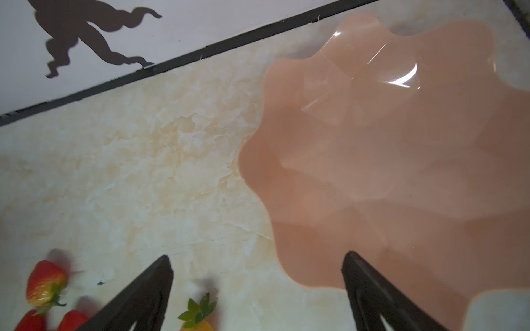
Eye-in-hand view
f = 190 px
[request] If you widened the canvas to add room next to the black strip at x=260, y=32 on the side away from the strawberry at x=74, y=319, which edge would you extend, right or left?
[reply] right
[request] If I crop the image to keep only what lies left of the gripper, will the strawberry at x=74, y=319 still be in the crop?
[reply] yes
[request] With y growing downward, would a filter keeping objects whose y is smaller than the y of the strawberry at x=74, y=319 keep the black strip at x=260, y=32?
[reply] yes
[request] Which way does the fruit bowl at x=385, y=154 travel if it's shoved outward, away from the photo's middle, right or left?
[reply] right
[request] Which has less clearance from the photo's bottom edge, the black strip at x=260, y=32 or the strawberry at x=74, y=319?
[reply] the strawberry
